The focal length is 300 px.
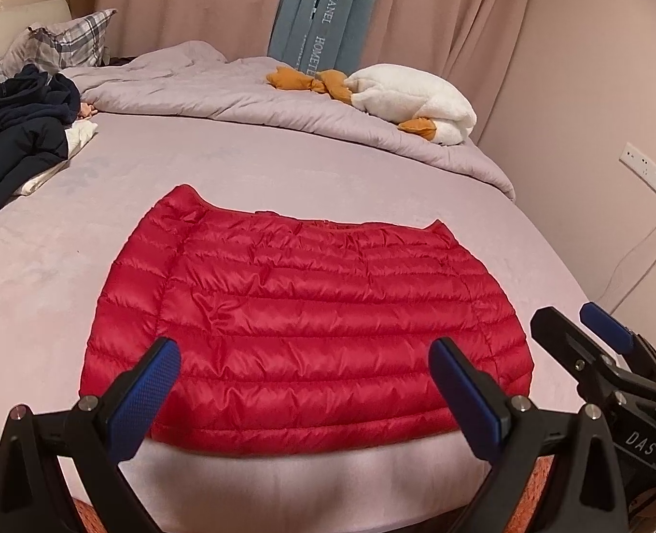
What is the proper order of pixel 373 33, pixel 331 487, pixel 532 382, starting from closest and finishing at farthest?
pixel 331 487
pixel 532 382
pixel 373 33

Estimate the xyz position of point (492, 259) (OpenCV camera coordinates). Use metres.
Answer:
(0.337, -0.011, 0.542)

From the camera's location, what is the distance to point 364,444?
0.194 m

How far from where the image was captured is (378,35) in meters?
1.128

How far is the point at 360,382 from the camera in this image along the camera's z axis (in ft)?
0.632

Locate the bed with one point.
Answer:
(42, 278)

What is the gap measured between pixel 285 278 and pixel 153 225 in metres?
0.130

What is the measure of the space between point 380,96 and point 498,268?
667 millimetres

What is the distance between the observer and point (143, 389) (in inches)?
2.97

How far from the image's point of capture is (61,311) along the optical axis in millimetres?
219

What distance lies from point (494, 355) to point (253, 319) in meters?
0.239

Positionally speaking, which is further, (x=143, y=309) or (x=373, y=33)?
(x=373, y=33)

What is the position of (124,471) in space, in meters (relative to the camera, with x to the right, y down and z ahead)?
(-0.157, 0.167, 0.151)

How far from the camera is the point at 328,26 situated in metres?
1.093

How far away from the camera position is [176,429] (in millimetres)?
146

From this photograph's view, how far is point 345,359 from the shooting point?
197 mm

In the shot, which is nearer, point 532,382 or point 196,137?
point 532,382

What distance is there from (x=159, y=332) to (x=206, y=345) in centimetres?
3.3
